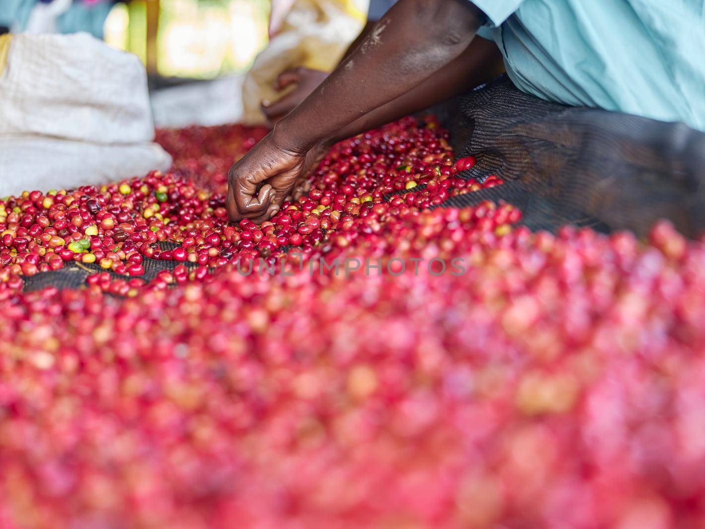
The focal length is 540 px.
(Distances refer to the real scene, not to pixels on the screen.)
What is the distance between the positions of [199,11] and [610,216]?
6.31 metres

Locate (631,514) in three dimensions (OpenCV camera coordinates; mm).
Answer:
(451, 403, 881)

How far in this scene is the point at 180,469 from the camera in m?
0.98

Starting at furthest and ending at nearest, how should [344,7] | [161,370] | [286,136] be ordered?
1. [344,7]
2. [286,136]
3. [161,370]

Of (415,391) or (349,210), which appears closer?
(415,391)

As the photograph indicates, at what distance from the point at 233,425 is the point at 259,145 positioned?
1.42 meters

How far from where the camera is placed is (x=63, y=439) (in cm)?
105

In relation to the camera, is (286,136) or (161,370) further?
(286,136)

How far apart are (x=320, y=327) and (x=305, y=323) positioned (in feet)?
0.12

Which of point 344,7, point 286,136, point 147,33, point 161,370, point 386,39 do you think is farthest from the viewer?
point 147,33

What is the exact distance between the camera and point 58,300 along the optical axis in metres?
1.58

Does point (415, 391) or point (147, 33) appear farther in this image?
point (147, 33)

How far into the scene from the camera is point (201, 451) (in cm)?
101

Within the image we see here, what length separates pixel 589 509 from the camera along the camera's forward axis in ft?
2.93

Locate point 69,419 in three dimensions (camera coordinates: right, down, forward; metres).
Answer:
(-0.57, 0.31, 1.09)

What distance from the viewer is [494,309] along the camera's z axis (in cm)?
121

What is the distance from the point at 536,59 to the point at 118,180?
2325 mm

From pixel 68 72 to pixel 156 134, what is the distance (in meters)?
1.38

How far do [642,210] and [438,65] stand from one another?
0.81 metres

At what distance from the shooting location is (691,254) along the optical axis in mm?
1328

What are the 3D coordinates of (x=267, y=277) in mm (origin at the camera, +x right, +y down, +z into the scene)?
(-240, 38, 1539)

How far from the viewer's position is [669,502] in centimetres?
94

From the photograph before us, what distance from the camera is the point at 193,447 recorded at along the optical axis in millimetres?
1028
